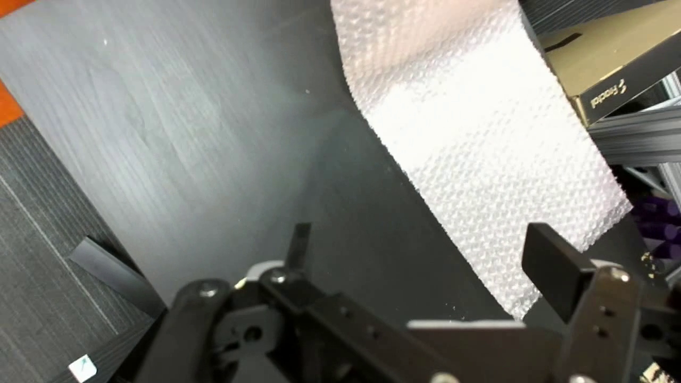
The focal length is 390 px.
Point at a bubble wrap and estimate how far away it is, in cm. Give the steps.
Position in the image: (479, 154)
Edges: (404, 171), (559, 84)
Size in the image = sqrt((559 - 404)**2 + (171 - 84)**2) = 178 px
Real size ~ 20.6 cm
Depth = focal length * real size / size in the image = 390 * 20.6 / 178 = 45.1 cm
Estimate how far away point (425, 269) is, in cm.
43.9
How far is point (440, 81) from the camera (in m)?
0.43
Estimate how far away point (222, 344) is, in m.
0.11
